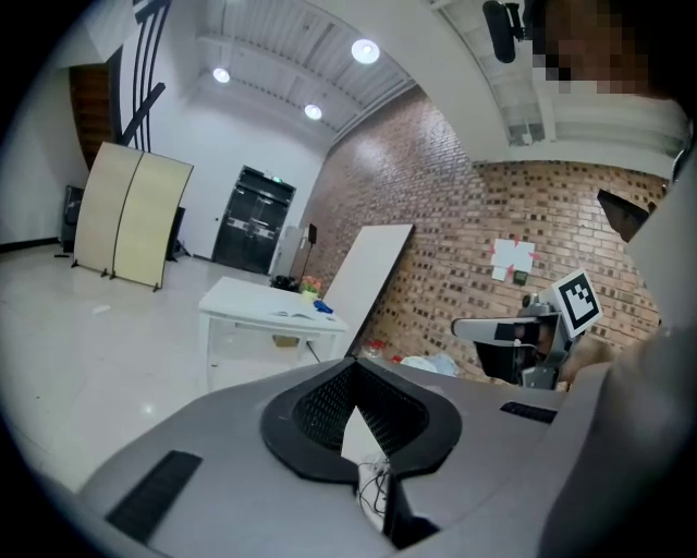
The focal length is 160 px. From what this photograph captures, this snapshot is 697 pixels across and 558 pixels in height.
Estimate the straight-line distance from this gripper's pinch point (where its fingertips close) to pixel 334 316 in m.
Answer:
1.040

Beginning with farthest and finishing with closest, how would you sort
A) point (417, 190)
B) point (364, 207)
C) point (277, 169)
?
1. point (277, 169)
2. point (364, 207)
3. point (417, 190)

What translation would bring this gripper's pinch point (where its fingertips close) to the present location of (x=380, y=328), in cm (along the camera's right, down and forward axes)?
(31.9, 51.0, 164.5)

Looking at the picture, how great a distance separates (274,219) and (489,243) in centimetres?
594.3

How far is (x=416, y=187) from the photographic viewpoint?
1.778m

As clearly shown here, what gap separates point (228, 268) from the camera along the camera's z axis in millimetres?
4450

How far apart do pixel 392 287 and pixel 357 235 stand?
1138 millimetres

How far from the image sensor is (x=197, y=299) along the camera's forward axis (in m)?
2.011

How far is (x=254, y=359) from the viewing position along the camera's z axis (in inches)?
55.75

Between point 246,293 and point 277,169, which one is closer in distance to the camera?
point 246,293

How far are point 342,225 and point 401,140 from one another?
1828mm

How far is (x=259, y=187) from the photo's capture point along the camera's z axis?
4737 millimetres

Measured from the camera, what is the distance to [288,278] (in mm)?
4150

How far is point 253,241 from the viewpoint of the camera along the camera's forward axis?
5070 mm

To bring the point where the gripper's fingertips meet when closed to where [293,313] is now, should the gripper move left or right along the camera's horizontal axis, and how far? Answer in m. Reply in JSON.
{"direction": "left", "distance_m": 0.325}

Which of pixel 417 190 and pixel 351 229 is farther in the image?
pixel 351 229

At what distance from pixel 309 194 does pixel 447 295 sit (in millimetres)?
5967

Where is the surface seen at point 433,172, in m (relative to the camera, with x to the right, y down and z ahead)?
(0.966, -1.223, 1.611)

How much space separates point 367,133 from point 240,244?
5.036m

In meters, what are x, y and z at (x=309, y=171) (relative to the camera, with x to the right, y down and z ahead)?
(-1.529, -3.946, 5.421)

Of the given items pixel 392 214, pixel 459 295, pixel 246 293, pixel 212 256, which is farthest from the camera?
pixel 212 256

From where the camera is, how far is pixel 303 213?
5707 mm

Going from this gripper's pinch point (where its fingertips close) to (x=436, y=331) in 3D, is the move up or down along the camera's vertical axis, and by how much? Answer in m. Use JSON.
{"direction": "down", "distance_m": 0.407}

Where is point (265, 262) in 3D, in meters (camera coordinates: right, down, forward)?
(-3.037, -0.548, 5.437)

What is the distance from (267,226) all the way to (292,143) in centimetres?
317.0

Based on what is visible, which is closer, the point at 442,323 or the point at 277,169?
the point at 442,323

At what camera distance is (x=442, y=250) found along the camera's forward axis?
1.386 m
